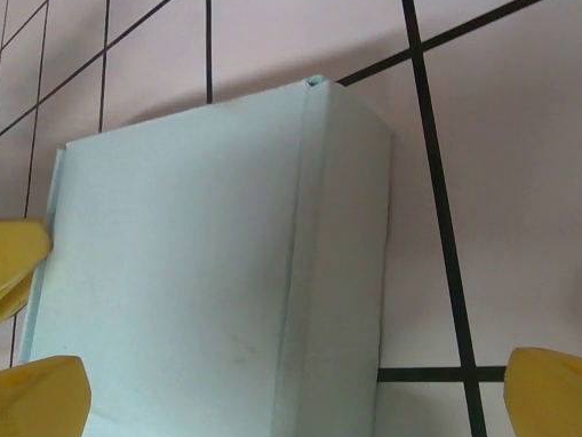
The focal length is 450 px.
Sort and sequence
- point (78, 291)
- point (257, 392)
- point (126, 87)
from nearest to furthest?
point (257, 392), point (78, 291), point (126, 87)

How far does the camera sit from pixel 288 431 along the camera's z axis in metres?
0.108

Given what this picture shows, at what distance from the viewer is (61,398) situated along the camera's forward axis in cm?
8.5

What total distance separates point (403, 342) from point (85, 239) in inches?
5.03

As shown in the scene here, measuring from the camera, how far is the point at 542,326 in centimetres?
11.2

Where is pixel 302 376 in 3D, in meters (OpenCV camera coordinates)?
(0.003, 0.039, 0.111)

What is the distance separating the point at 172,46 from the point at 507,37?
0.173 metres

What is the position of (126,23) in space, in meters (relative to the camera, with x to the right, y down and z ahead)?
(-0.103, -0.122, 0.277)

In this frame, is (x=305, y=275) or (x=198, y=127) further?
(x=198, y=127)

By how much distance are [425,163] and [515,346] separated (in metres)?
0.057

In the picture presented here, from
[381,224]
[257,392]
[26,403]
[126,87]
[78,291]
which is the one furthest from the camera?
[126,87]

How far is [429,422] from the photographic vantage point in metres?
0.126

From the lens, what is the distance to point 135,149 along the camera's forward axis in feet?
0.551

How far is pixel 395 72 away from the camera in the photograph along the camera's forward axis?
151 millimetres

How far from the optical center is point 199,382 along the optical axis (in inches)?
4.95

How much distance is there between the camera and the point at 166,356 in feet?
0.449

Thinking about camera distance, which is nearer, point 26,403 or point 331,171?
point 26,403

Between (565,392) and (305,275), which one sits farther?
(305,275)

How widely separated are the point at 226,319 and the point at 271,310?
0.052 feet

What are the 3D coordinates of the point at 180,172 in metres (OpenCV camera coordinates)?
(-0.037, -0.015, 0.149)

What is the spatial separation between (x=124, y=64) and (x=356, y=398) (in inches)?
9.28

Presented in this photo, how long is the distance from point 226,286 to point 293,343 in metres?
0.027

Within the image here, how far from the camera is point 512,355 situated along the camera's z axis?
9.2 cm
